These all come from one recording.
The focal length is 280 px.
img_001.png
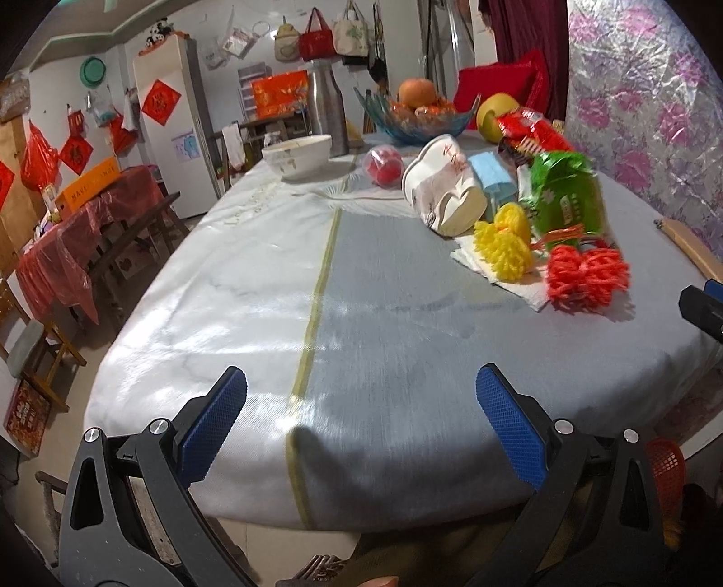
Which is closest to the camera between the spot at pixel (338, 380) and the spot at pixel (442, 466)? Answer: The spot at pixel (442, 466)
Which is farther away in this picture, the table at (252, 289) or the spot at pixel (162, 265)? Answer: The spot at pixel (162, 265)
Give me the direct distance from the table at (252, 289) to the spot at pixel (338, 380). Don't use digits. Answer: Twelve centimetres
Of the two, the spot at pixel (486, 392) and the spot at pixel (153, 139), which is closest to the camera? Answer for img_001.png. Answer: The spot at pixel (486, 392)
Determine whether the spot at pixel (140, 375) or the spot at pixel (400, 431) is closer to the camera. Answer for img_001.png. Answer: The spot at pixel (400, 431)
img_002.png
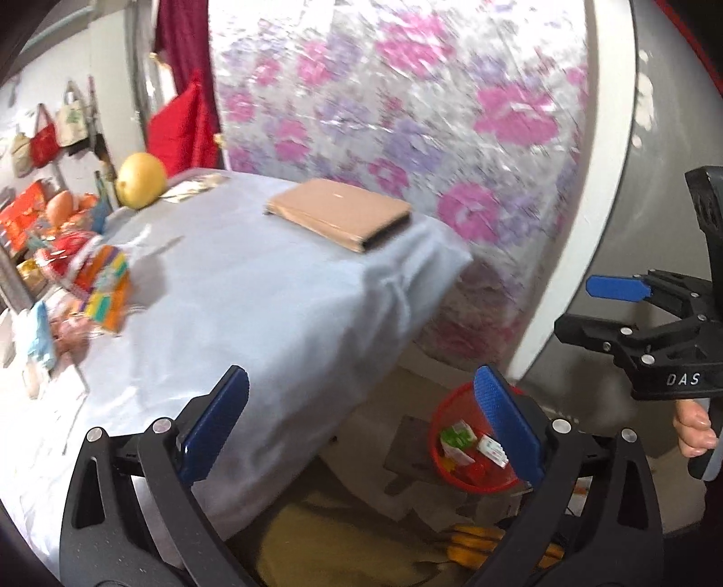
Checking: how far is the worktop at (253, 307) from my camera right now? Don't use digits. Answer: Twenty-one centimetres
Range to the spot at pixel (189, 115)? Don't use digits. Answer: Sixty-nine centimetres
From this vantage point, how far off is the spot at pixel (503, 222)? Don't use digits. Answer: Thirty-six centimetres
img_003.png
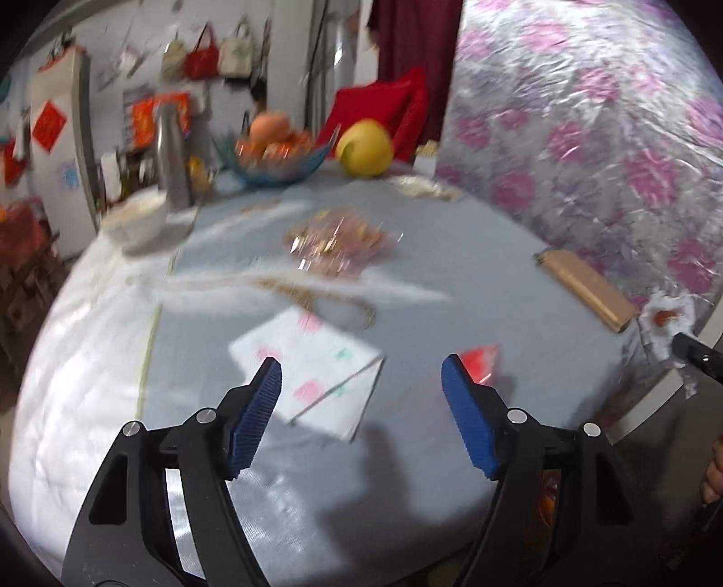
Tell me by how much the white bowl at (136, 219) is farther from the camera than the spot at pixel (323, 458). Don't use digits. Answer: Twelve centimetres
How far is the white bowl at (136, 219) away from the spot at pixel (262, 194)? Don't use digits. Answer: Twenty-six centimetres
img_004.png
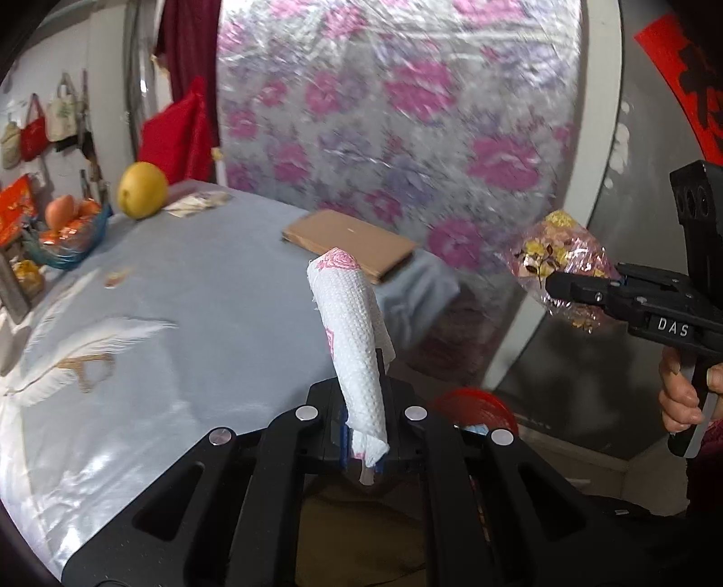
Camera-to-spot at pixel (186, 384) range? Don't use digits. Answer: Twenty centimetres
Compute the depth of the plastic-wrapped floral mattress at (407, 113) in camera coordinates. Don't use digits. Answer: Thirty-nine centimetres
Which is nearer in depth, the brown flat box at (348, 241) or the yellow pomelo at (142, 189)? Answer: The brown flat box
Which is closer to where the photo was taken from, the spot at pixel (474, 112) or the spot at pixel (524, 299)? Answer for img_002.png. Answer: The spot at pixel (474, 112)
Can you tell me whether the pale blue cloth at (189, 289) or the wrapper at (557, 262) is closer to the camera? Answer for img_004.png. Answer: The wrapper
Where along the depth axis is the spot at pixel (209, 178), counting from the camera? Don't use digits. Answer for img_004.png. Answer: Eighty-eight centimetres
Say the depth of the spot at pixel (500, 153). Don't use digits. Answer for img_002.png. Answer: Thirty centimetres
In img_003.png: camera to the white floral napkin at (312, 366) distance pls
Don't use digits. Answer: Twenty centimetres
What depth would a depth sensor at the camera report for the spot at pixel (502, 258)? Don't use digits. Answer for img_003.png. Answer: Thirty-six centimetres
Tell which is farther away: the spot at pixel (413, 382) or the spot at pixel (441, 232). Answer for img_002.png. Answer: The spot at pixel (413, 382)
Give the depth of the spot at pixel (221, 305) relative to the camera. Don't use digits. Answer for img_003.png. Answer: Twenty-five centimetres
